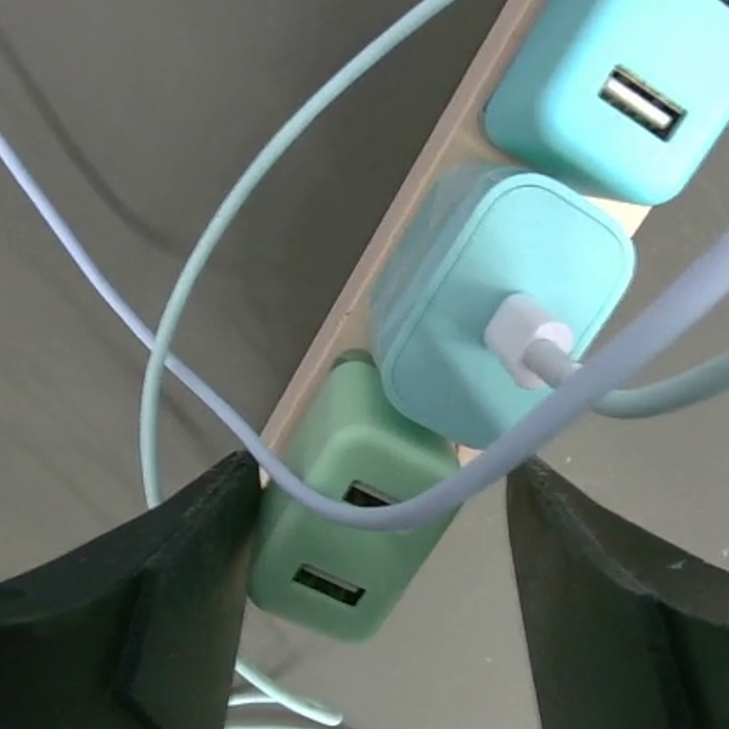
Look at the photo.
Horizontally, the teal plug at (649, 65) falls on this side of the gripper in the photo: right
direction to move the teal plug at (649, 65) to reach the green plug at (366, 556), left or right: left
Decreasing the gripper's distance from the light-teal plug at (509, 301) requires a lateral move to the right.
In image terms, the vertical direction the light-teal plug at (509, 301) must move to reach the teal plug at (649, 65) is up.
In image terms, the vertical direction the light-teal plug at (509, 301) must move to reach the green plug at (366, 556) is down.
